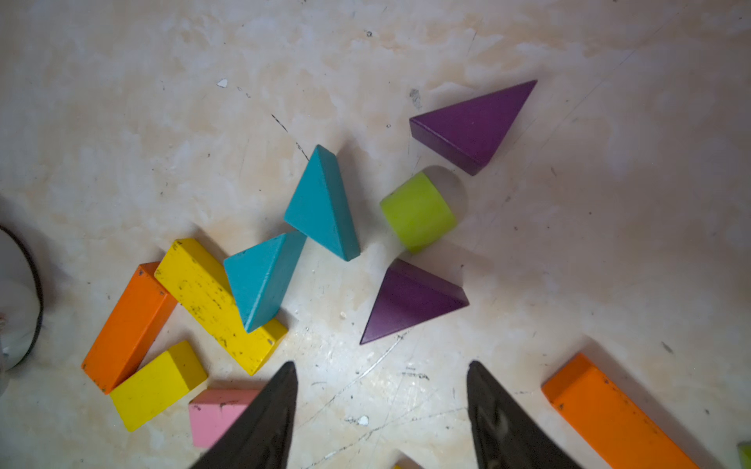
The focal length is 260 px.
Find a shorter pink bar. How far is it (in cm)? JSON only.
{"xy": [217, 406], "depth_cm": 16.4}
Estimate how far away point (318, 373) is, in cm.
16.8
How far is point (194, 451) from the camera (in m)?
0.184
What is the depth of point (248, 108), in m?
0.170
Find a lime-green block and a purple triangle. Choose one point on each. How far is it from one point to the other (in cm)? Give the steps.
Lime-green block: at (415, 209), depth ≈ 13.9 cm
Purple triangle: at (462, 131), depth ≈ 12.1 cm
Offset in the image plane ≈ 3.7 cm
Depth offset = 13.9 − 12.1 = 1.8 cm
Distance = √(offset in the image plane² + depth offset²) = √(3.7² + 1.8²) = 4.1 cm
